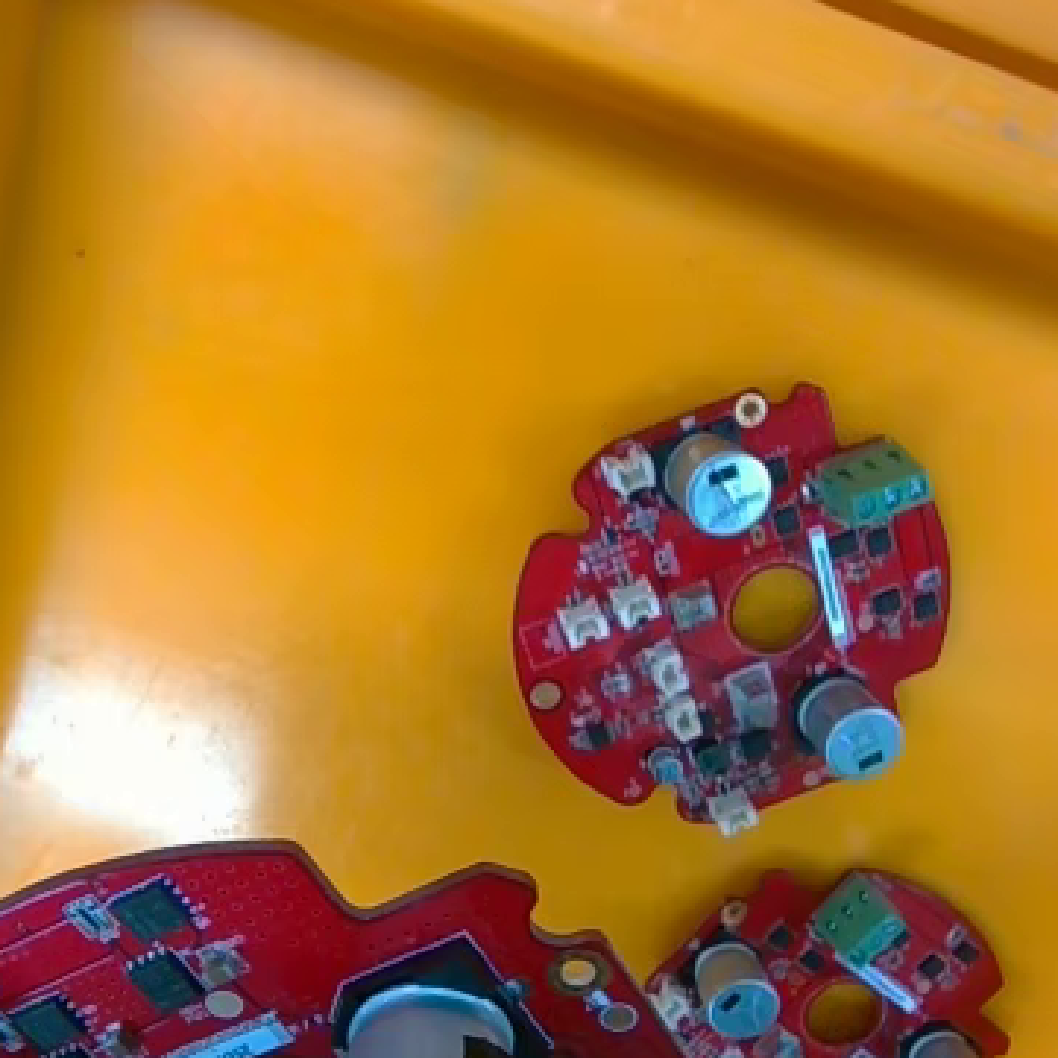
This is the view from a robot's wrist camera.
Say the depth of the circuit board @ <634, 652>. I need it in centimeters. Just the number.
23.3
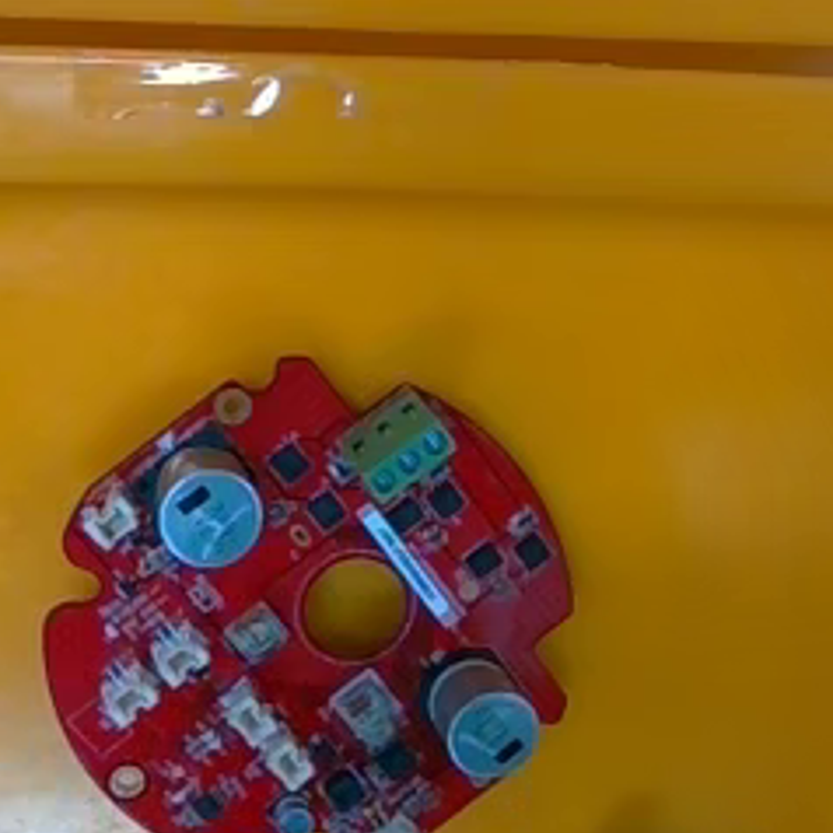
Say the depth of the circuit board @ <204, 712>. I need it in centimeters. Just the number.
23.8
